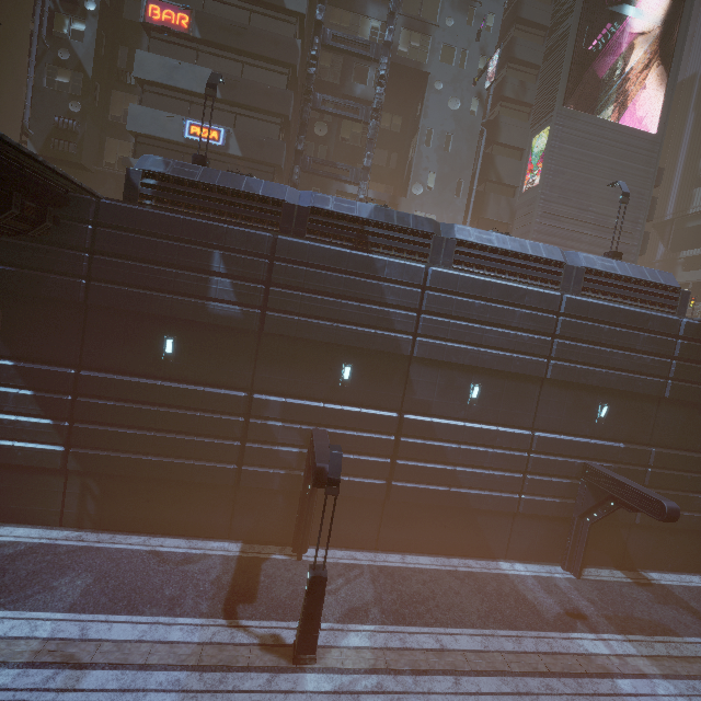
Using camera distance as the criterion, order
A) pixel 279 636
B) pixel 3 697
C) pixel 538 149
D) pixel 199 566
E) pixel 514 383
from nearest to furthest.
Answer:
pixel 3 697 → pixel 279 636 → pixel 199 566 → pixel 514 383 → pixel 538 149

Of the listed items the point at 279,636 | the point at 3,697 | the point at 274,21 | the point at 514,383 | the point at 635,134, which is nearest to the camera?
the point at 3,697

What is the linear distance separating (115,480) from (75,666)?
5802 millimetres

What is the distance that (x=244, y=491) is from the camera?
13.7 metres

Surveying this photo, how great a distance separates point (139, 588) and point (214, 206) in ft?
42.4

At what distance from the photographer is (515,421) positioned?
1510 cm

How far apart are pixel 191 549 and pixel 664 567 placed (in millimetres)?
21604

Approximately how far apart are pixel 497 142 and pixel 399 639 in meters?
32.7

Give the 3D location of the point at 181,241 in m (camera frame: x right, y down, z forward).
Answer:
(-6.09, -3.92, 12.61)

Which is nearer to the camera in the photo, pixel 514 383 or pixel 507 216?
pixel 514 383

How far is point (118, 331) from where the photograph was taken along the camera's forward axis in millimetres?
12586

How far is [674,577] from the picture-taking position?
1653cm

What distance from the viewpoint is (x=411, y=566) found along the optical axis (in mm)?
14086

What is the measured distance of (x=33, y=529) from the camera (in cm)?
1259

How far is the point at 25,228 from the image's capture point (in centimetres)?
1084

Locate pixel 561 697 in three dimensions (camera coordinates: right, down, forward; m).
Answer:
(5.81, 9.56, 9.66)

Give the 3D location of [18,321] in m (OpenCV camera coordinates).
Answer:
(-11.48, -1.00, 12.11)

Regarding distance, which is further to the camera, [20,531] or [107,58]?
[107,58]

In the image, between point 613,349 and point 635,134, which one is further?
point 635,134

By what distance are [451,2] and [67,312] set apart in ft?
105

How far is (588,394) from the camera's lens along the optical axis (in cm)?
1548

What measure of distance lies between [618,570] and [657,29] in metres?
41.9

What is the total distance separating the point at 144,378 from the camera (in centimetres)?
1286
